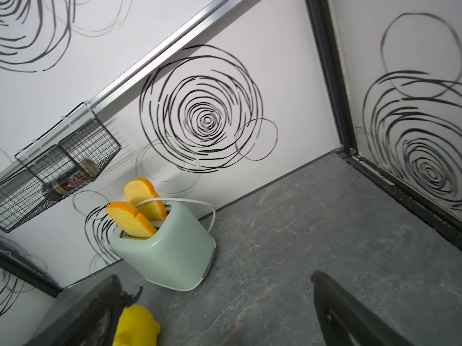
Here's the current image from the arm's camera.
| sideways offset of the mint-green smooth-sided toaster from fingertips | 0.087 m left. |
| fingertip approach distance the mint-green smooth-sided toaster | 0.210 m. |
